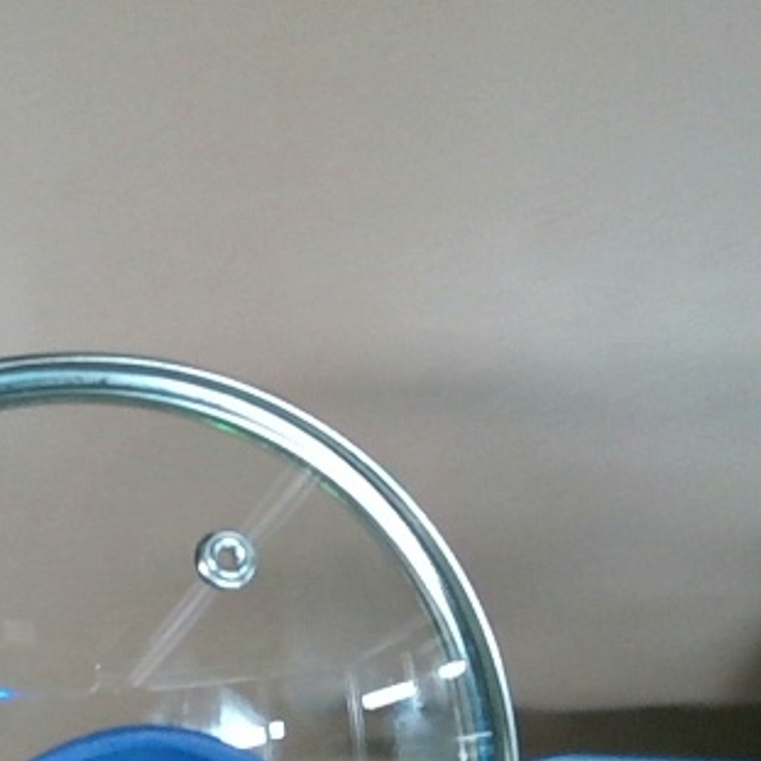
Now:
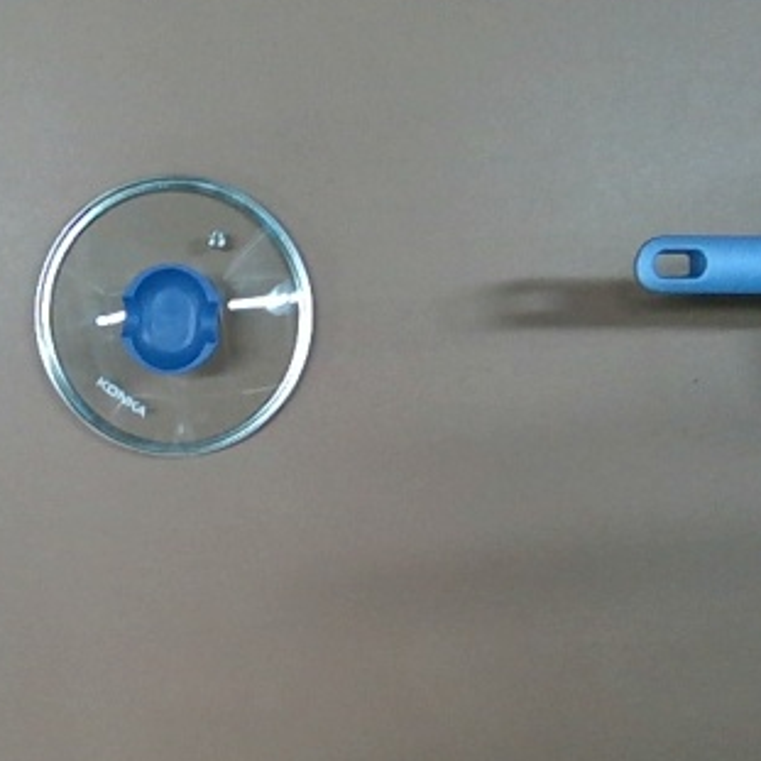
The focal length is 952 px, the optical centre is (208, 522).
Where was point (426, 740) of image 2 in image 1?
out of view
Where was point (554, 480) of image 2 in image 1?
out of view
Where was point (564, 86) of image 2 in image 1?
[454, 456]
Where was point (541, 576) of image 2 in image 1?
out of view
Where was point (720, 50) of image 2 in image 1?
[657, 435]
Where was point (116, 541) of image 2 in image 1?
out of view
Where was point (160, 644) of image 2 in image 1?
out of view
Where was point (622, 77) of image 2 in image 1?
[531, 452]
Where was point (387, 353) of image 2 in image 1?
out of view
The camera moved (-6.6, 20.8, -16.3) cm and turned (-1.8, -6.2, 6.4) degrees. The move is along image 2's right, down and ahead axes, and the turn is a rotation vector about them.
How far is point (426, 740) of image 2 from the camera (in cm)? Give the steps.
Match in image 1: out of view, so can't triangulate
Estimated depth ≈ 64.9 cm
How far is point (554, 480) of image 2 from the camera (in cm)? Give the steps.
Match in image 1: out of view, so can't triangulate
Estimated depth ≈ 61.6 cm
